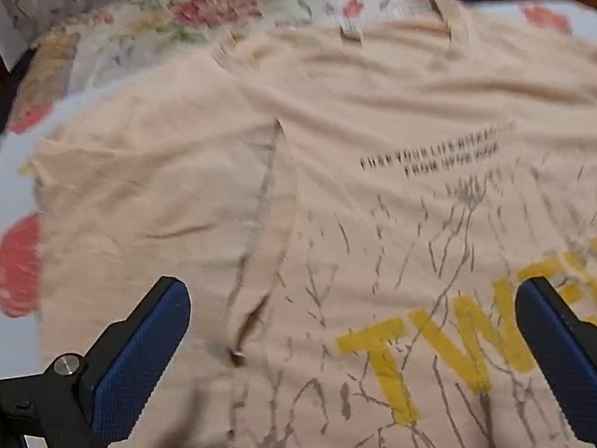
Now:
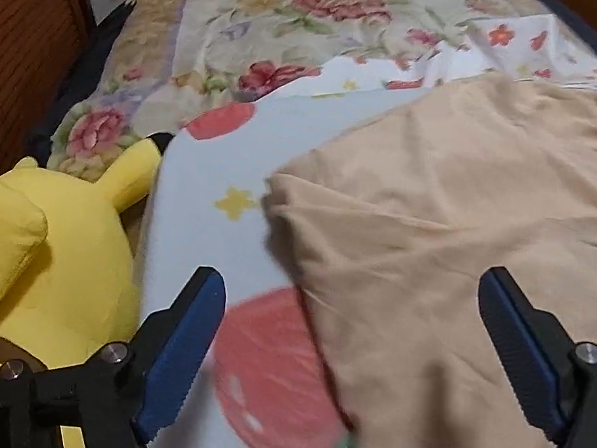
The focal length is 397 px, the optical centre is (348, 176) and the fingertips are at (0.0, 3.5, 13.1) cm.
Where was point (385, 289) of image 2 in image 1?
[70, 196]
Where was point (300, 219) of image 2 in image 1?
[38, 163]
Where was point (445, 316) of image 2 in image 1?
[103, 210]
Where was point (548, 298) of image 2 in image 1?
[183, 192]
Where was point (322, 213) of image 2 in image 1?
[46, 156]
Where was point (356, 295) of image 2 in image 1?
[54, 202]
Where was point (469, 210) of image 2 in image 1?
[155, 140]
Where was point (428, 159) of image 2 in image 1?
[135, 110]
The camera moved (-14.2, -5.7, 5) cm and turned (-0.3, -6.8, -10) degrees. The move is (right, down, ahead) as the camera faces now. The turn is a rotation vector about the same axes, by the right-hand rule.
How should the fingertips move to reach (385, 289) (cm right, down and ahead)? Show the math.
In image 1: (70, 196)
Lens distortion: too large to triangulate
Depth by eye ≈ 14.5 cm
Right of the camera ≈ 1.4 cm
Down from the camera ≈ 4.3 cm
From the fingertips = (right, down, depth) - fingertips = (1.4, 4.3, 14.5) - (0.0, 3.5, 13.1) = (1.4, 0.8, 1.4) cm
Between the fingers? maybe
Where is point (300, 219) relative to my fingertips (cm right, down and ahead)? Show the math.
In image 1: (38, 163)
Lens distortion: too large to triangulate
Depth by eye ≈ 15.8 cm
Right of the camera = (x - centre x) * depth / focal length = (300 - 348) * 15.8 / 397 = -1.9 cm
Down from the camera = (y - centre y) * depth / focal length = (219 - 176) * 15.8 / 397 = 1.7 cm
From the fingertips = (right, down, depth) - fingertips = (-1.9, 1.7, 15.8) - (0.0, 3.5, 13.1) = (-1.9, -1.8, 2.7) cm
Between the fingers? no
